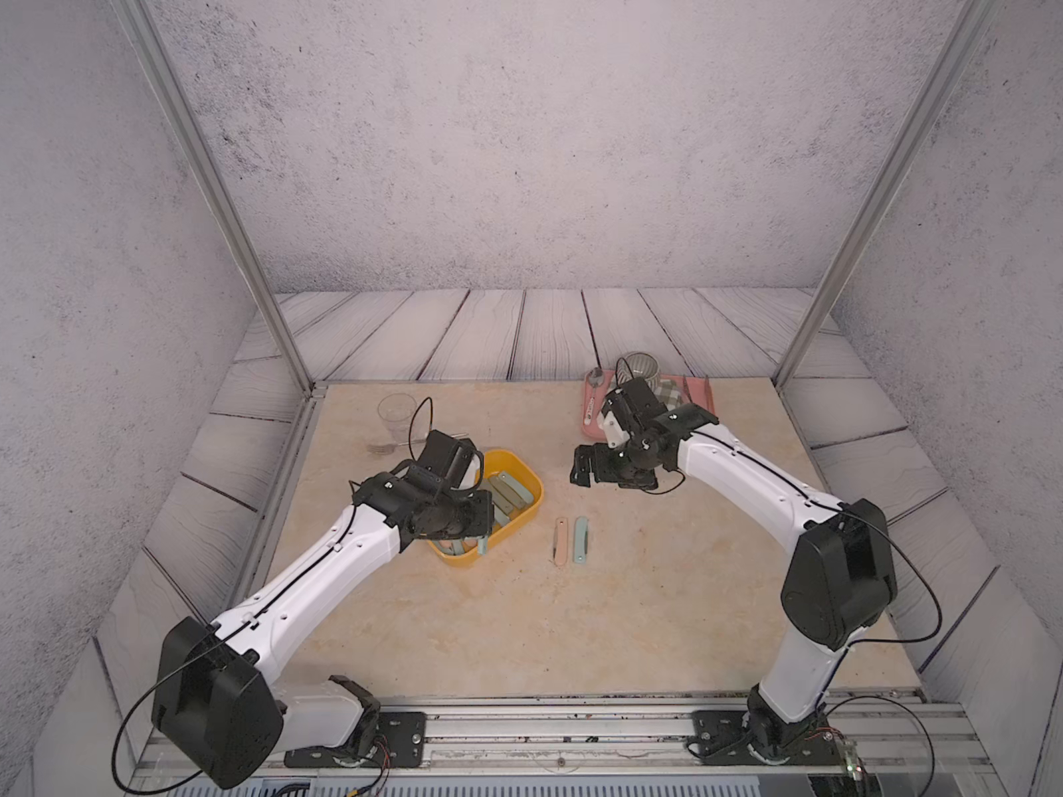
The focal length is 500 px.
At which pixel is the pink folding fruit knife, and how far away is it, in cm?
(560, 546), 95.1 cm
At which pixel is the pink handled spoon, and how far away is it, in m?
(595, 375), 1.231 m
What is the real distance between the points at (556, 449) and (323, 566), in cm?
69.2
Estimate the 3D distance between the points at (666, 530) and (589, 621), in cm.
23.8
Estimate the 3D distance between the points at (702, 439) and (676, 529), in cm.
43.3
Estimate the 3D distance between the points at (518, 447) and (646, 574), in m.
0.380
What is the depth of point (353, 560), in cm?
49.4
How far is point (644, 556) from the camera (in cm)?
94.1
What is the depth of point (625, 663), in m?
0.822
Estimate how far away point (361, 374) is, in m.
1.259
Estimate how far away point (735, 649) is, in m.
0.837
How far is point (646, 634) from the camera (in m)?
0.851
